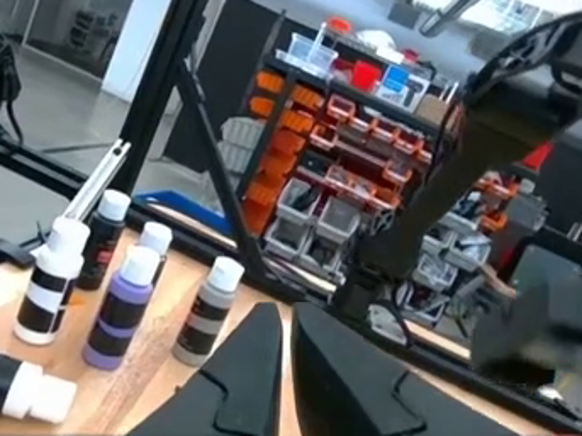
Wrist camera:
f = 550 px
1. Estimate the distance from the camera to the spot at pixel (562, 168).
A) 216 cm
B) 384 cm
B) 384 cm
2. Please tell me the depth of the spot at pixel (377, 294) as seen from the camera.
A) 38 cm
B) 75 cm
B) 75 cm
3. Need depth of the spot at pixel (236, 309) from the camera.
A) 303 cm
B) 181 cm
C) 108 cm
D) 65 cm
D) 65 cm
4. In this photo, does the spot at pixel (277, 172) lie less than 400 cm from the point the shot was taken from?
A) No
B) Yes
B) Yes
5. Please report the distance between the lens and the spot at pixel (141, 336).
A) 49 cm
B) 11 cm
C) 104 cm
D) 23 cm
A) 49 cm
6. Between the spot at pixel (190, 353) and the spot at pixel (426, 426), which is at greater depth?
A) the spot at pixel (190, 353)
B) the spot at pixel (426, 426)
A) the spot at pixel (190, 353)
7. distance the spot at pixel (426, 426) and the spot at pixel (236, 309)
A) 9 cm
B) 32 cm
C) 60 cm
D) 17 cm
C) 60 cm
